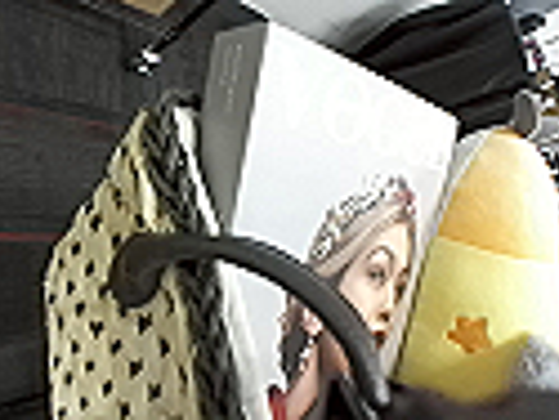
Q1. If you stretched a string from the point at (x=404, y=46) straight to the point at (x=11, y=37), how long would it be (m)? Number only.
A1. 1.017

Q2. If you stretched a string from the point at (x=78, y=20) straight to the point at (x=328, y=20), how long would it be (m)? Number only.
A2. 0.765

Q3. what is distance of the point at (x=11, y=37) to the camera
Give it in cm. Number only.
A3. 80.3

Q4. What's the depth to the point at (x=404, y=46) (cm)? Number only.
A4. 122.5

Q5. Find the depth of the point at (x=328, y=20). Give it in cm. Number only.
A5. 132.5

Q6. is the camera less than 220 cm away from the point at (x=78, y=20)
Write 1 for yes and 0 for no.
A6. 1

